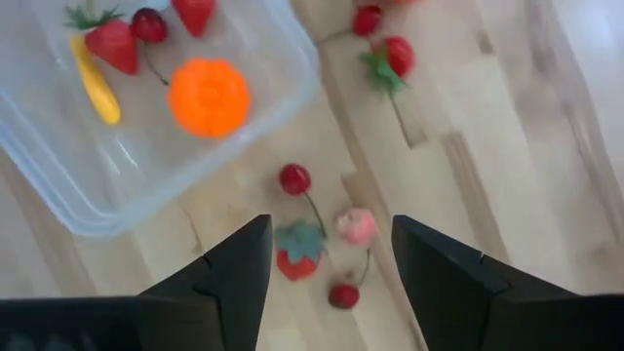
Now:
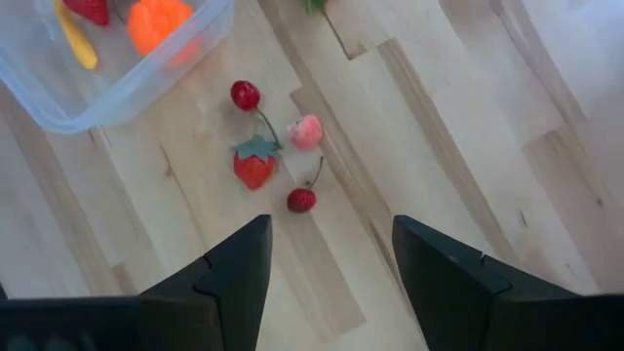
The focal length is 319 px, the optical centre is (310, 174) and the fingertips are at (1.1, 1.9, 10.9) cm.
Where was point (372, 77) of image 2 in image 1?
[431, 168]
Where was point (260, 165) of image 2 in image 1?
[309, 264]
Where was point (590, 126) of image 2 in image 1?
out of view
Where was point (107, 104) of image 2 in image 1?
[147, 203]
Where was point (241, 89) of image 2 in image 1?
[291, 174]
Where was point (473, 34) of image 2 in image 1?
[539, 135]
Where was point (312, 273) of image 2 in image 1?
out of view
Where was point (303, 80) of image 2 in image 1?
[357, 164]
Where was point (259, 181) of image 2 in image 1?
[302, 275]
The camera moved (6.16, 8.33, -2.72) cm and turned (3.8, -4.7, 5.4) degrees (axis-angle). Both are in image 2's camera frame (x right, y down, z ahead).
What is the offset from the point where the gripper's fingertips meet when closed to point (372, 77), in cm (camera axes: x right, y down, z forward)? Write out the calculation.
In image 1: (431, 168)
Lens distortion: small
Corrected for the turn = (431, 168) rotated by (-3.8, 4.7, -5.4) degrees = (462, 176)
Shift in y = 176 - 77 = 99 px
Pixels from centre = 176 - 174 = 2 px
Depth = (focal length * move down - pixels from centre * move ahead) / shift = (319 * 8.33 - 2 * (-2.72)) / 99 = (2657.27 - (-5.44)) / 99 = 2662.71 / 99 = 26.9 cm
Right of the camera = (x - centre x) * depth / focal length = (372 - 310) * 26.9 / 319 = 5.2 cm
Down from the camera = (y - centre y) * depth / focal length = (77 - 174) * 26.9 / 319 = -8.2 cm
From the fingertips = (right, down, depth) - fingertips = (5.2, -8.2, 26.9) - (1.1, 1.9, 10.9) = (4.1, -10.1, 16.0) cm
Between the fingers? no
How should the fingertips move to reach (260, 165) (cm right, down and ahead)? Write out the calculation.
In image 1: (309, 264)
Lens distortion: small
Corrected for the turn = (309, 264) rotated by (-3.8, 4.7, -5.4) degrees = (345, 286)
Shift in y = 286 - 165 = 121 px
Pixels from centre = 286 - 174 = 112 px
Depth = (focal length * move down - pixels from centre * move ahead) / shift = (319 * 8.33 - 112 * (-2.72)) / 121 = (2657.27 - (-304.64)) / 121 = 2961.91 / 121 = 24.5 cm
Right of the camera = (x - centre x) * depth / focal length = (260 - 310) * 24.5 / 319 = -3.8 cm
Down from the camera = (y - centre y) * depth / focal length = (165 - 174) * 24.5 / 319 = -0.7 cm
From the fingertips = (right, down, depth) - fingertips = (-3.8, -0.7, 24.5) - (1.1, 1.9, 10.9) = (-4.9, -2.6, 13.6) cm
Between the fingers? no
